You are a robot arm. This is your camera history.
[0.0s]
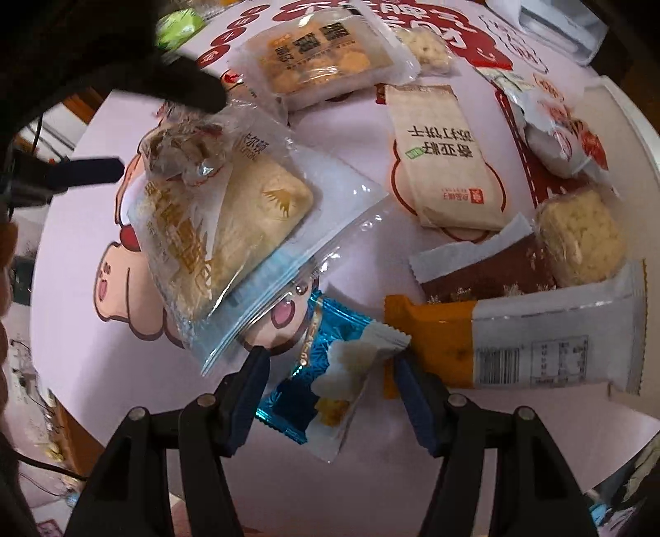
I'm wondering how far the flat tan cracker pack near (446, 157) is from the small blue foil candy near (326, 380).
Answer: approx. 5.5 inches
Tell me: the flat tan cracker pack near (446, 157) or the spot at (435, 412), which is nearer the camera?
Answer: the spot at (435, 412)
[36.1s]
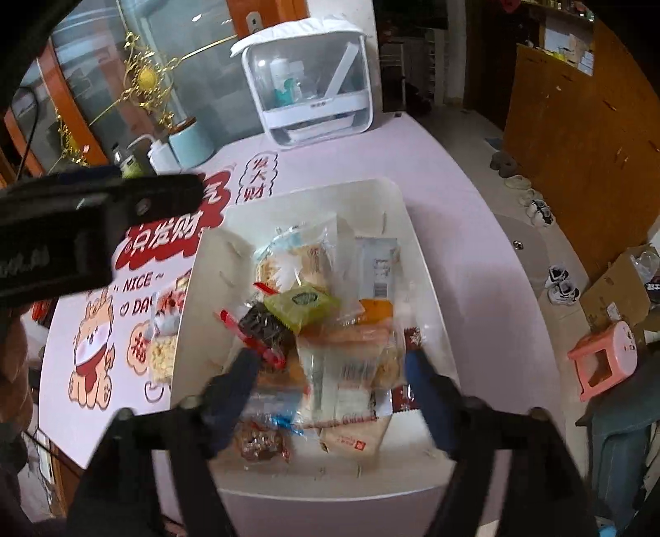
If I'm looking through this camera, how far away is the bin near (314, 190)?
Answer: approx. 11.6 inches
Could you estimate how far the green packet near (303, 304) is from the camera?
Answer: approx. 9.3 inches
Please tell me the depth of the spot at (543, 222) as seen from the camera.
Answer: approx. 44.3 inches
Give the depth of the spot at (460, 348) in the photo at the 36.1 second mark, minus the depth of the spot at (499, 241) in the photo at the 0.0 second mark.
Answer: 5.5 inches
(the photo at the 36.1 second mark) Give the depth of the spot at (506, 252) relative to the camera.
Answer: approx. 11.9 inches
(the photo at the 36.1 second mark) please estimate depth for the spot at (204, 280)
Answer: approx. 10.7 inches
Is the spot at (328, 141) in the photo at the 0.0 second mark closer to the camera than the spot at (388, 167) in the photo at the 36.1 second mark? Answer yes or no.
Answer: yes
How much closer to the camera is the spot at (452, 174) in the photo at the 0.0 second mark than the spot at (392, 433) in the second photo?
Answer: 3.6 inches
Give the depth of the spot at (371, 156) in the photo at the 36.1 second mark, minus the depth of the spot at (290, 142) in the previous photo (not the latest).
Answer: 13.1 inches
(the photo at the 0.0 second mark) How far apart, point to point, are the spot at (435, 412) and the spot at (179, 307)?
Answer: approx. 5.0 inches
